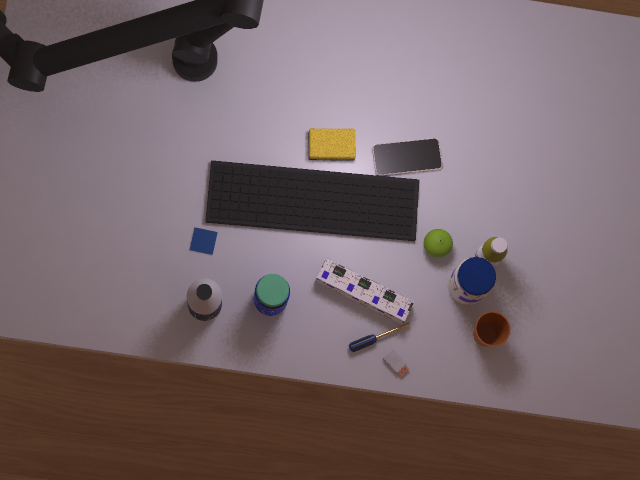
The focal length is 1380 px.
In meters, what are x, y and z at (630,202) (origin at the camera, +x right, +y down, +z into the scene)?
(0.654, -0.079, 2.901)

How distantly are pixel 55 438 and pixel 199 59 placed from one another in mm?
1122

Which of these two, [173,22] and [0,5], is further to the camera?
[0,5]

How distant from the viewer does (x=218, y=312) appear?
275.4cm

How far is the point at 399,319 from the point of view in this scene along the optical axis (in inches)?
109.31

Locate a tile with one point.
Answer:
[203,241]

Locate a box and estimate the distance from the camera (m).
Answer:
(364, 291), 2.780 m

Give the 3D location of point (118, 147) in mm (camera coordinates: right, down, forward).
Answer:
(-416, -191, 2844)

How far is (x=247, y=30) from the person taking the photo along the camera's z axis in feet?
9.567

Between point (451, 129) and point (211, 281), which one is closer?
point (211, 281)

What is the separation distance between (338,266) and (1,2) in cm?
135.8

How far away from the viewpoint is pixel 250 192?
9.277ft

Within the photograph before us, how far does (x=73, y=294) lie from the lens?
277.5 cm

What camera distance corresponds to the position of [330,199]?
2.837 m

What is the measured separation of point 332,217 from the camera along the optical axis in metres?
2.830

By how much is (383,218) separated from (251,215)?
10.70 inches

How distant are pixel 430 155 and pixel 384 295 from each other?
0.322 meters

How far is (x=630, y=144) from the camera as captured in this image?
2.927 metres
